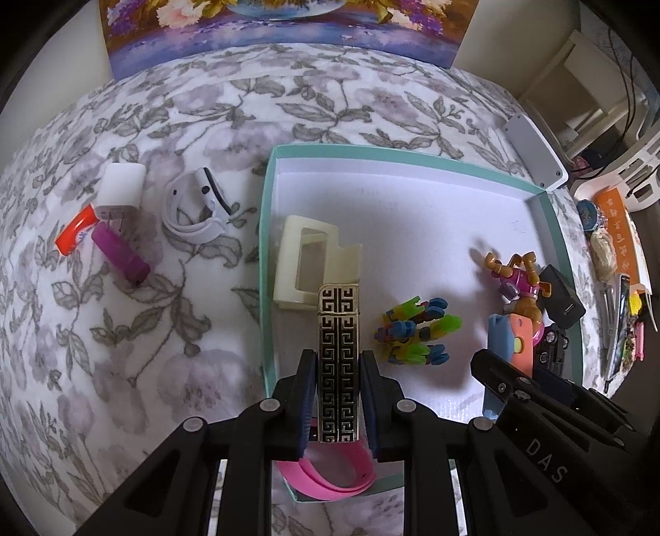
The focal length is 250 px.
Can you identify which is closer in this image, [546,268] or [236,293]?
[236,293]

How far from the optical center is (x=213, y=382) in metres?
0.143

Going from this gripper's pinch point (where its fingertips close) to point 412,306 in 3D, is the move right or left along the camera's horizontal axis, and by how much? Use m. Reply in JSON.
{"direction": "right", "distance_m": 0.042}

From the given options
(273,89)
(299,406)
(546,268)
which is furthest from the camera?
(273,89)

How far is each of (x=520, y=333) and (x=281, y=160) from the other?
0.662 ft

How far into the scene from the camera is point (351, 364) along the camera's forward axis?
0.372 ft

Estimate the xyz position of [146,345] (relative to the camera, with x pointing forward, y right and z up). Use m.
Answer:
(0.139, -0.132, -0.039)

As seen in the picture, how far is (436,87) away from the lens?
0.248 meters

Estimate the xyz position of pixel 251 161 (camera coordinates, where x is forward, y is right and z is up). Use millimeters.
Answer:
(179, -67, 104)

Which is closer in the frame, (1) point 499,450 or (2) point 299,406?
(1) point 499,450

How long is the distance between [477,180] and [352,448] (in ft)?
0.799

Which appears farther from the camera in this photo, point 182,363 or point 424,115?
point 424,115

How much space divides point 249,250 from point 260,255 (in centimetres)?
3.7

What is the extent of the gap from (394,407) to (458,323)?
75 millimetres

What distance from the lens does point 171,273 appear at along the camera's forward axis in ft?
0.500

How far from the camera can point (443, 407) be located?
0.158 meters

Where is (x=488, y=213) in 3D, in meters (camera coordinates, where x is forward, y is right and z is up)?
(0.202, 0.148, 0.073)

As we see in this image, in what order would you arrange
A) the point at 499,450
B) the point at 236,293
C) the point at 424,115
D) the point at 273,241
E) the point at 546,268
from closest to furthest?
the point at 499,450
the point at 273,241
the point at 236,293
the point at 546,268
the point at 424,115

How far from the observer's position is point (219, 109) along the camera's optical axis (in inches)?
7.36

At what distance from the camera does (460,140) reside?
0.224 m

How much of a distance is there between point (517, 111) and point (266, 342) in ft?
1.801

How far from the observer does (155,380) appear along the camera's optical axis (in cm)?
13.5

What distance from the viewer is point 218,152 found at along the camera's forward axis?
0.578 feet

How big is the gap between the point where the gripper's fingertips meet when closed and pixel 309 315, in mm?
37

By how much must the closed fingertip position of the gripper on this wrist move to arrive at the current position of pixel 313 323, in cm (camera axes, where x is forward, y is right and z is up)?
(2.8, -1.3, 1.4)

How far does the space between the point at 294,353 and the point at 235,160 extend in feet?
0.519

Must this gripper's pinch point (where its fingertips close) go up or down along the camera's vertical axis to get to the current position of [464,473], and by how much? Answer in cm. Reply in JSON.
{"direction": "down", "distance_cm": 2.2}
